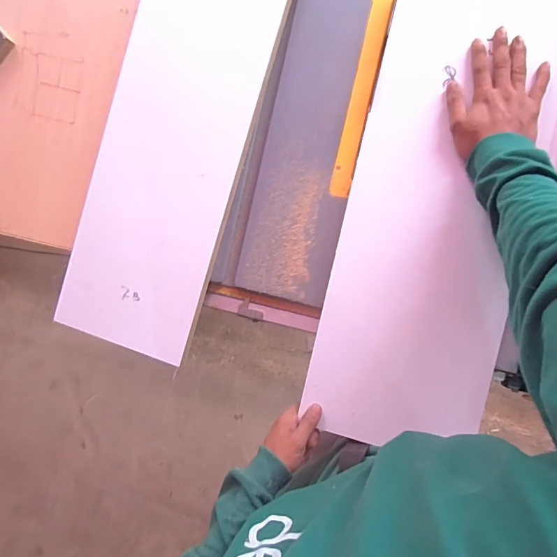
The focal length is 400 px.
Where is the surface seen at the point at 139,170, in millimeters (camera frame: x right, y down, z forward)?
(-227, -175, 666)

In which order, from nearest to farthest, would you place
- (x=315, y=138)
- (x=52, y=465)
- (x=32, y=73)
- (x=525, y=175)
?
(x=525, y=175) → (x=315, y=138) → (x=32, y=73) → (x=52, y=465)

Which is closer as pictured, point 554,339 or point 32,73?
point 554,339

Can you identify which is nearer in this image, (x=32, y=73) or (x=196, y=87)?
(x=196, y=87)

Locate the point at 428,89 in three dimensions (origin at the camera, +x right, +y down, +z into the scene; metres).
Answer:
(0.212, -0.265, 0.573)

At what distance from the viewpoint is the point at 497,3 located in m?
0.572

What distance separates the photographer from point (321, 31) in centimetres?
63.6

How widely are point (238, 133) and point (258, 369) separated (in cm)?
103.9

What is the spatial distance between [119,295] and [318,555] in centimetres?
49.8

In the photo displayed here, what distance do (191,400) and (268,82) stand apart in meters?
1.190

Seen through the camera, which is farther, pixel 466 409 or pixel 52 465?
pixel 52 465

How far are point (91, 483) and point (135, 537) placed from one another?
0.256 m

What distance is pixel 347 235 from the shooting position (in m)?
0.589

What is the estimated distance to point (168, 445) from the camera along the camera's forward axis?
4.744ft

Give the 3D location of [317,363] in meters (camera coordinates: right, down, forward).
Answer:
(0.058, 0.127, 0.586)

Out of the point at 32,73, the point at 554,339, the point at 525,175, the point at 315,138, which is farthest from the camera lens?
the point at 32,73

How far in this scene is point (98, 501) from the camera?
145.5 cm

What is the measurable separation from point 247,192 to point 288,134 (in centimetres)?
11.0

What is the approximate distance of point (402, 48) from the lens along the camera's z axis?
1.922 ft

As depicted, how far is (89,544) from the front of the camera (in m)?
1.466

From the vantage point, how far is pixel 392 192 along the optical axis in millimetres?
585

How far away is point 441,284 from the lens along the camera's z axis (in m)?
0.566

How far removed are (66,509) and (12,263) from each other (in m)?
1.023
